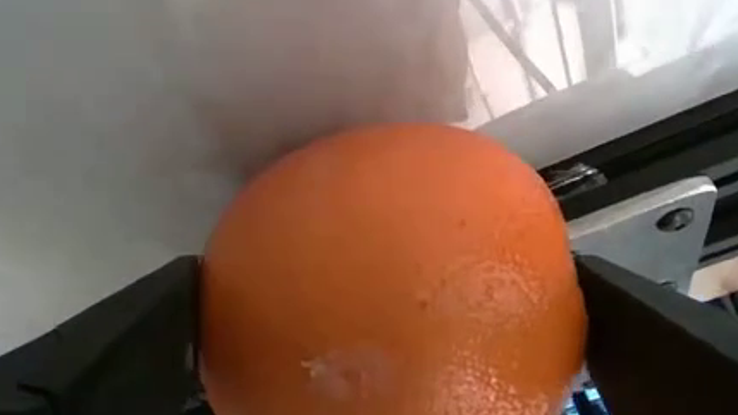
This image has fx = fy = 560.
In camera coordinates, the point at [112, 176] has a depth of 11.6 centimeters.
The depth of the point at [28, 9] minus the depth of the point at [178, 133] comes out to -3.0 centimeters.
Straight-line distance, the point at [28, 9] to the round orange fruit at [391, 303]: 7.1 centimeters.
